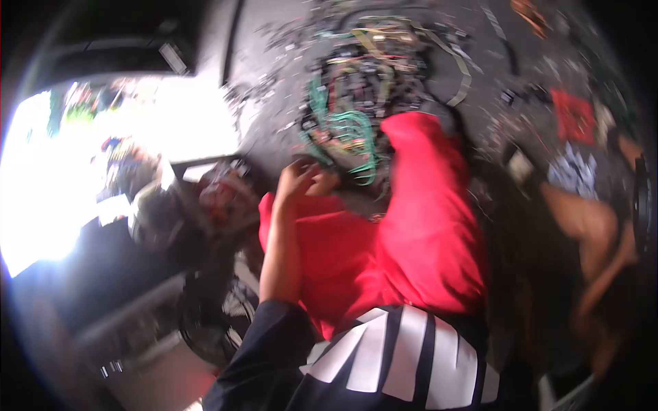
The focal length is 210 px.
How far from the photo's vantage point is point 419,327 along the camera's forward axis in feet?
0.724

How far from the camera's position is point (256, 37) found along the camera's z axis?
1198 mm

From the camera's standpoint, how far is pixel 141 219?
1.874ft

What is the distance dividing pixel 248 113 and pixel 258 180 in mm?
819

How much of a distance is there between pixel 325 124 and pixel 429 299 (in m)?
0.751

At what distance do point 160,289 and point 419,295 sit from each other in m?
1.183

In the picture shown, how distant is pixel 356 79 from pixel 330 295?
76.0 cm

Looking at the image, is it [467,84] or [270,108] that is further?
[270,108]

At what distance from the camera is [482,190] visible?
612 mm

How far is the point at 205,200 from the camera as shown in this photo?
0.758 metres

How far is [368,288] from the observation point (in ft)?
1.210

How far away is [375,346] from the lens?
20.5cm

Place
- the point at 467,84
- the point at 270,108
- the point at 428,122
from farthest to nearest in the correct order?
the point at 270,108
the point at 467,84
the point at 428,122

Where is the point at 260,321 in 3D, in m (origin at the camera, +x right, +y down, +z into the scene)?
(-0.105, 0.181, 0.287)

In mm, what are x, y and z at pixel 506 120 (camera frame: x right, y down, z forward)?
(643, -308, 506)

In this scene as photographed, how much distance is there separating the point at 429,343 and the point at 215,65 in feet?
7.496

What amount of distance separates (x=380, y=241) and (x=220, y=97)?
196.3cm

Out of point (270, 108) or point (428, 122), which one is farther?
point (270, 108)

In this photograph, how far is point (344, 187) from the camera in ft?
2.884

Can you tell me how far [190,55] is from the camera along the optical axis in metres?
1.651

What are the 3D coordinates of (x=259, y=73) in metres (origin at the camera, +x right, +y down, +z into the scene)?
(-0.516, -1.006, 1.318)

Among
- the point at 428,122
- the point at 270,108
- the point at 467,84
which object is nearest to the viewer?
the point at 428,122
